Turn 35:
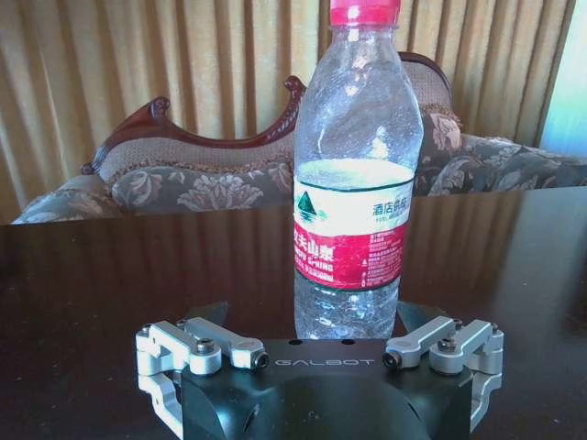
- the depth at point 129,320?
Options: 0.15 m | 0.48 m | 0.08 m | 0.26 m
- 0.26 m
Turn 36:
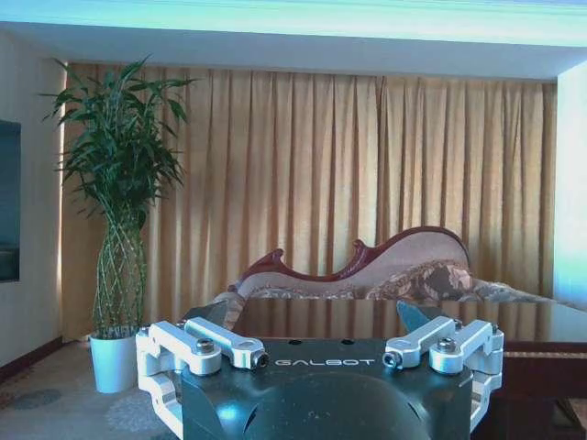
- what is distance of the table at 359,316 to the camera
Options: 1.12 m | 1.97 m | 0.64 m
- 1.12 m
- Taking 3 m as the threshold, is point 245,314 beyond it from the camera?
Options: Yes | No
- No
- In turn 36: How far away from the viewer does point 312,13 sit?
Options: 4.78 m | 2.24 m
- 2.24 m
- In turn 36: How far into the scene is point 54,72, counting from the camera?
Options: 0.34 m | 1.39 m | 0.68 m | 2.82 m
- 2.82 m
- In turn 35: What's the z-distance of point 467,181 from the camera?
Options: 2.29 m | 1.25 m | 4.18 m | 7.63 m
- 1.25 m
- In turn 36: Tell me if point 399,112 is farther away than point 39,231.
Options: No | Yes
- Yes
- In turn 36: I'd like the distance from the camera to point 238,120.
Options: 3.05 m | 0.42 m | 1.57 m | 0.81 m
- 3.05 m
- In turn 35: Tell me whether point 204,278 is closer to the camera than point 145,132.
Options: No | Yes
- Yes
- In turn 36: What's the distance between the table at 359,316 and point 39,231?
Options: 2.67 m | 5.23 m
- 2.67 m
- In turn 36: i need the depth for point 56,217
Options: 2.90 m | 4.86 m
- 2.90 m
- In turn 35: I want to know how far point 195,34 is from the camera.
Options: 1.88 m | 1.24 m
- 1.88 m
